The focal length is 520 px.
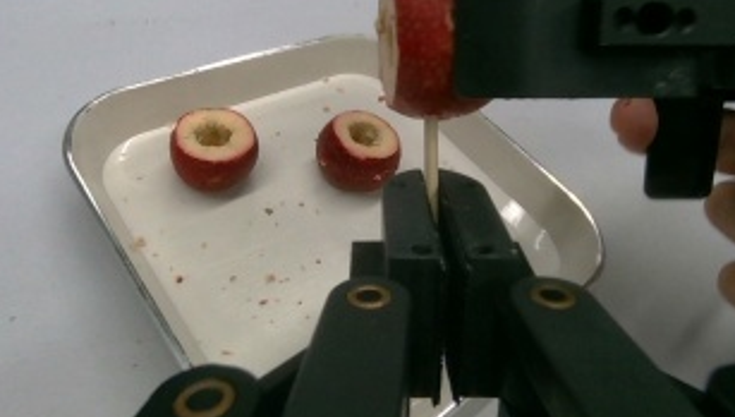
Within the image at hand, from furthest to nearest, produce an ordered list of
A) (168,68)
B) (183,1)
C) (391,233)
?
(183,1), (168,68), (391,233)

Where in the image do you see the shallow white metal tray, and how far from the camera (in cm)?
(108, 130), 18.1 cm

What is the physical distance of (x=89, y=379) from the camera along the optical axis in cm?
13.9

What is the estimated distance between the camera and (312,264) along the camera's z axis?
0.569ft

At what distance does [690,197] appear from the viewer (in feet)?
0.445

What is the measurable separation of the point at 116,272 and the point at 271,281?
1.84 inches

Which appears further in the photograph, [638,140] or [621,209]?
[621,209]

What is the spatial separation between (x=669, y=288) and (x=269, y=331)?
15.9 cm

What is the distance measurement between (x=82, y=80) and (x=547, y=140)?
0.209 m

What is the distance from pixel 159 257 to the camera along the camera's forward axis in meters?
0.162

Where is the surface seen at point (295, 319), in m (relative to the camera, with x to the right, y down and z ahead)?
(-0.022, 0.034, 0.160)

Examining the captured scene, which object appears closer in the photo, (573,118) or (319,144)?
(319,144)

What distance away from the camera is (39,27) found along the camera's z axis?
0.220 metres

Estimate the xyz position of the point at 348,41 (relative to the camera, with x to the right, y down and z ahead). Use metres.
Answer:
(-0.009, -0.077, 0.236)

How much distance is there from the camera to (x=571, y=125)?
26.6 cm

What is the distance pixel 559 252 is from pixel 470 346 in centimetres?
13.8

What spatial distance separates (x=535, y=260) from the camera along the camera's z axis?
19.8 centimetres

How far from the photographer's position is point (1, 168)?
17.2 cm
